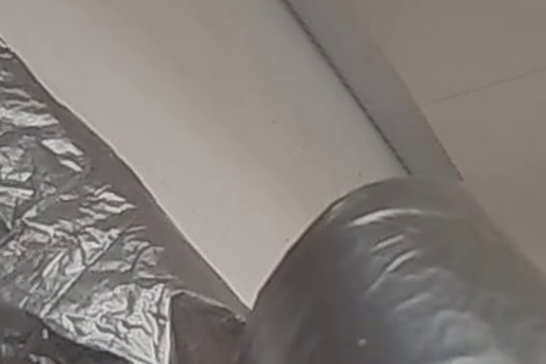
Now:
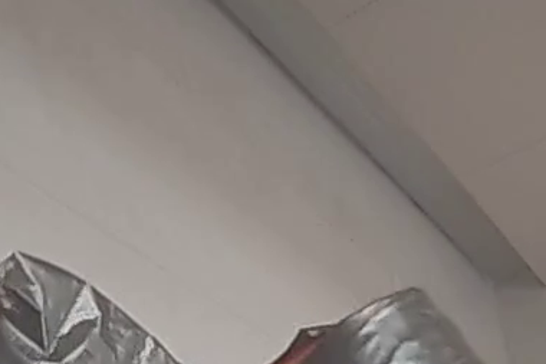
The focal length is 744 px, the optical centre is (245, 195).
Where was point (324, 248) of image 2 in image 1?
[277, 153]
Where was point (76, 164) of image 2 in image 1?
[35, 21]
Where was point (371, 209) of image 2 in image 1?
[328, 123]
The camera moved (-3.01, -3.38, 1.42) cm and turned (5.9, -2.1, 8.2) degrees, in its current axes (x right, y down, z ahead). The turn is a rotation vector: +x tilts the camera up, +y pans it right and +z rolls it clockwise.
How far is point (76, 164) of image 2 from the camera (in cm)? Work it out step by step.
Same point in image 1: (35, 21)
Lens distortion: too large to triangulate
Estimated depth ≈ 63.4 cm
